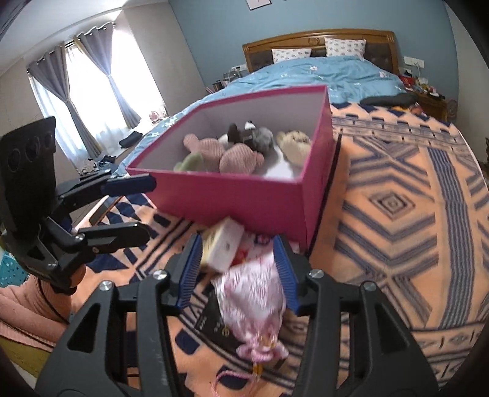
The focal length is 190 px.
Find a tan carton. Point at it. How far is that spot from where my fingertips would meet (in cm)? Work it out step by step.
Where the fingertips would meet: at (238, 243), depth ≈ 12.9 cm
Tan carton: at (222, 246), depth ≈ 17.3 cm
Ahead = object depth − fingertip depth = 17.3 − 12.9 = 4.4 cm
Right of the fingertips ≈ -1.5 cm
Down from the fingertips ≈ 1.6 cm
Distance = √(ahead² + right² + down²) = √(4.4² + (-1.5)² + 1.6²) = 4.9 cm
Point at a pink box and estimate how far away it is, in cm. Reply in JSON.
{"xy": [244, 195], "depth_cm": 16.6}
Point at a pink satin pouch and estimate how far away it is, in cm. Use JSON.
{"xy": [255, 302], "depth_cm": 12.3}
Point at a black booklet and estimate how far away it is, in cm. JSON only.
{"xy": [218, 328], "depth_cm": 14.4}
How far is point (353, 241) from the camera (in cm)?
17.7
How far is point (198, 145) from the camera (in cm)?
31.7
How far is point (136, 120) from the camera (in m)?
2.177
